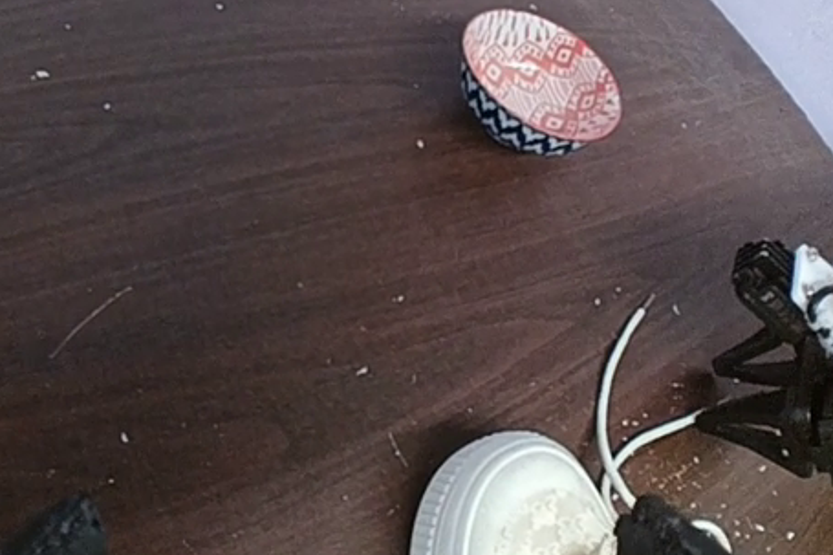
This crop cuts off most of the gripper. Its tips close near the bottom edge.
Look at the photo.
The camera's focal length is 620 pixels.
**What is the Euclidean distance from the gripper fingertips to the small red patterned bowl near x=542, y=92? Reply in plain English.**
Roughly 39.6 cm.

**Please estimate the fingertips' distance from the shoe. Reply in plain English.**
Close to 17.0 cm.

